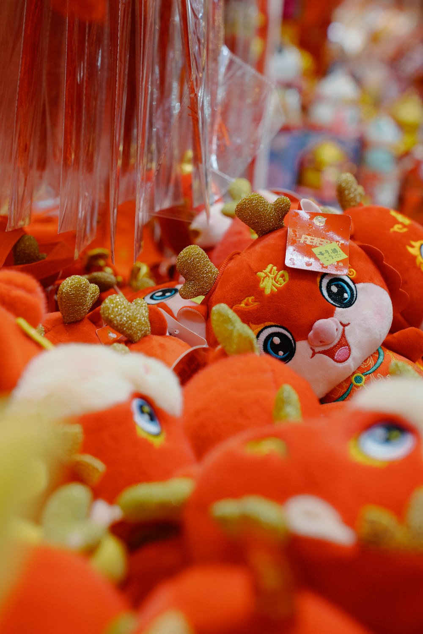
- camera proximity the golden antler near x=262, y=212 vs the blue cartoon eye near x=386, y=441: The blue cartoon eye
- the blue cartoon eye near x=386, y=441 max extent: 3 centimetres
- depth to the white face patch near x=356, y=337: 62 centimetres
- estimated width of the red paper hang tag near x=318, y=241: 5 centimetres
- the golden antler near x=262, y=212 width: 4 centimetres
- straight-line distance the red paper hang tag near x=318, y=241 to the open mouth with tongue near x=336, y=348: 8 centimetres
